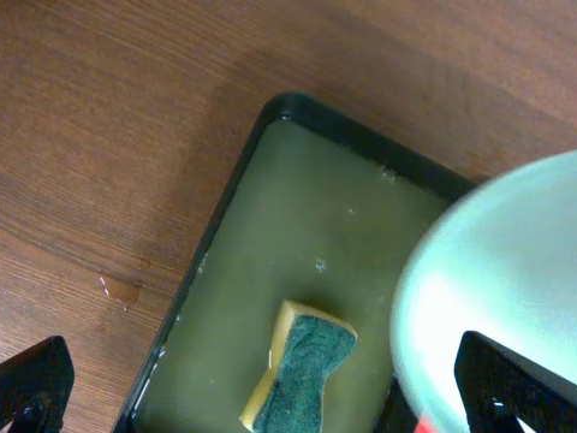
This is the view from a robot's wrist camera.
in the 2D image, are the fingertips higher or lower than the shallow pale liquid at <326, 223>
In the 2D image, the fingertips appear lower than the shallow pale liquid at <326, 223>.
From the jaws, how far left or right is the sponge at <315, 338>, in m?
From here, 0.034 m right.
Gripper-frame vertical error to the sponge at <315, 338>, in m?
The gripper should go 0.122 m down.
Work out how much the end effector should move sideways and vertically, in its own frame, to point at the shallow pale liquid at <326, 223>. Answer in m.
You'd move 0.046 m right and 0.067 m down.
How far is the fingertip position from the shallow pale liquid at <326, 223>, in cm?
Close to 21.8 cm.
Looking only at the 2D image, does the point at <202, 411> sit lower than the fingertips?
Yes.
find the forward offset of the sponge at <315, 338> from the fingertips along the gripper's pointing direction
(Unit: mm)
135 mm more.
